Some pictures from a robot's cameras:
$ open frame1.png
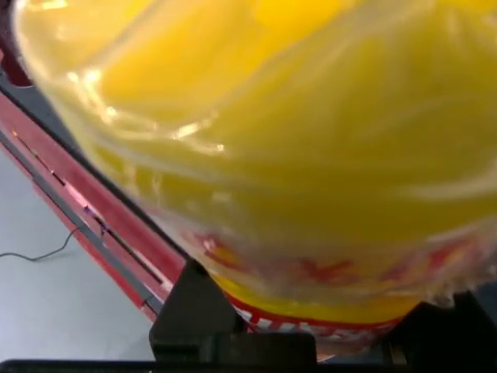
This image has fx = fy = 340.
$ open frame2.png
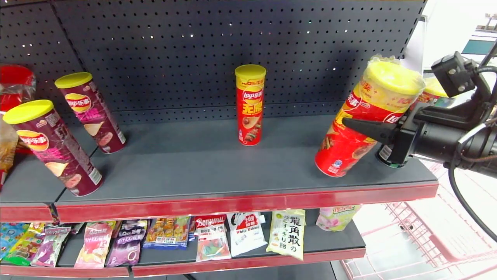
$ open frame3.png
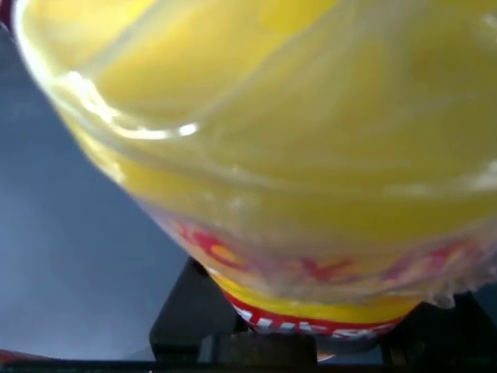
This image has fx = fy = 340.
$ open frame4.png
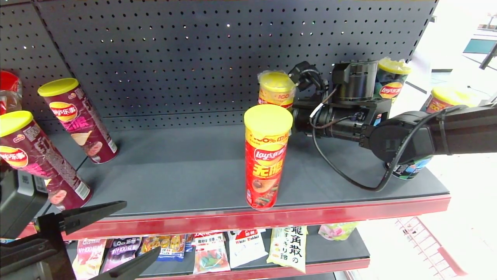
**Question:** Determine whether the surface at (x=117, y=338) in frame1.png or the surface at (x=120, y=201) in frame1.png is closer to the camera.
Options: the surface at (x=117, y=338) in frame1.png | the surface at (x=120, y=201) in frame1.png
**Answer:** the surface at (x=120, y=201) in frame1.png

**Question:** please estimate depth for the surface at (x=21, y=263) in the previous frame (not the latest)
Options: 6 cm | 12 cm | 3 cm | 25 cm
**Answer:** 25 cm

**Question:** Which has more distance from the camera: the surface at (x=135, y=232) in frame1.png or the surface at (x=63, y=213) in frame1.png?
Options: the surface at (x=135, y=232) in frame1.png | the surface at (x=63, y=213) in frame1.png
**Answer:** the surface at (x=63, y=213) in frame1.png

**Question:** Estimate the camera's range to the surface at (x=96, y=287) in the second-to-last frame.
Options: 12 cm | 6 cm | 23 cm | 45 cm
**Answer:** 23 cm

